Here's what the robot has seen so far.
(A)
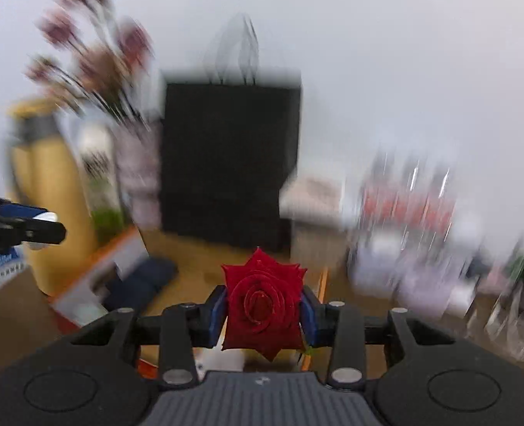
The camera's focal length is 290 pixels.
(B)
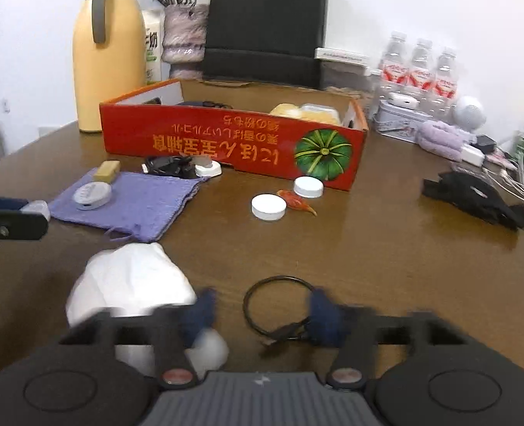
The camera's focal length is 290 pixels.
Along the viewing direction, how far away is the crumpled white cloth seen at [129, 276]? 0.164 meters
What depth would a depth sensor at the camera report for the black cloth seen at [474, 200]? 0.278 meters
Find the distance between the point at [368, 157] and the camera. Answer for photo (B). 0.403 meters
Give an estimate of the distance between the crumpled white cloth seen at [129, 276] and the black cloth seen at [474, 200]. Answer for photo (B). 0.359 meters
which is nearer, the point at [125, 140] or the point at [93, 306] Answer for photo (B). the point at [93, 306]
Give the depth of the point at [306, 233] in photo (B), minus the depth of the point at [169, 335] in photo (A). 0.164 meters
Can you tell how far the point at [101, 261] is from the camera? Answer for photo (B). 0.173 meters
